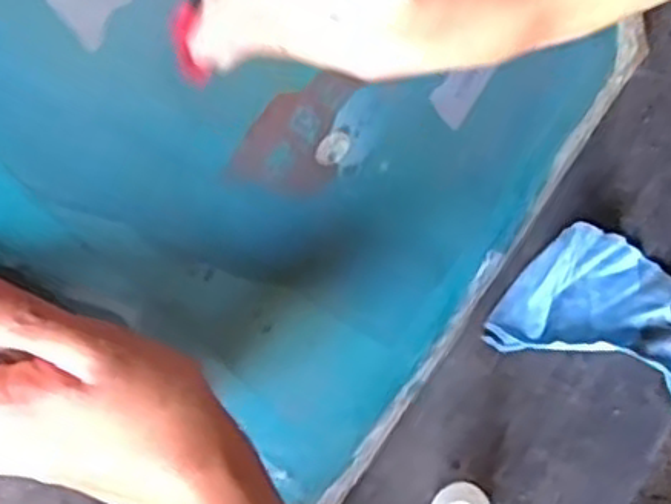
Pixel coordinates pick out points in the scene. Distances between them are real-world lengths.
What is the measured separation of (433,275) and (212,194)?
0.162 m

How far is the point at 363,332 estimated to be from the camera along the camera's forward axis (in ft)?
1.415

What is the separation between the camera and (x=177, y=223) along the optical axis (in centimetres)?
32.1

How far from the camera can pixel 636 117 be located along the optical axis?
0.553 meters

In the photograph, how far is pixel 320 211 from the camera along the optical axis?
1.233 ft

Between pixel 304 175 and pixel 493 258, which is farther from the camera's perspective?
pixel 493 258

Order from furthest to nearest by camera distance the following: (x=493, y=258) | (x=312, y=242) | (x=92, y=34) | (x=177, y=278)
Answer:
(x=493, y=258) → (x=312, y=242) → (x=177, y=278) → (x=92, y=34)

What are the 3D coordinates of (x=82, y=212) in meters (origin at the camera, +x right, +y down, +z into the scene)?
(-0.078, -0.012, 0.290)

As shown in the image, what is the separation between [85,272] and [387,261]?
164 mm

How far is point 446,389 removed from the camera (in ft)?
1.648

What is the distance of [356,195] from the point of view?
1.273ft

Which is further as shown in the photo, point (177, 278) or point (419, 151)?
point (419, 151)

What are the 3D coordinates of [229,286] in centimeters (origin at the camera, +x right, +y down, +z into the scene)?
(-4.0, 1.3, 35.1)

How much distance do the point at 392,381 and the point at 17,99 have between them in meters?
0.260

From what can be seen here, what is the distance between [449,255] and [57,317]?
0.764 ft

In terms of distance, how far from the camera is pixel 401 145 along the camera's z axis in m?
0.394

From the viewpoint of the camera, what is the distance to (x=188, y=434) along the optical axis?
29.8 cm

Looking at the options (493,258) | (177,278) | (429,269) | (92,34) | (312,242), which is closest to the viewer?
(92,34)

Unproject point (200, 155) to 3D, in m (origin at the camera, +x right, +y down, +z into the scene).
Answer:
(-0.046, -0.033, 0.318)

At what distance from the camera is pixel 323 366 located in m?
0.416

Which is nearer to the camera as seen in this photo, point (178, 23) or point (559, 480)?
point (178, 23)

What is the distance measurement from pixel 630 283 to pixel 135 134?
1.047 ft
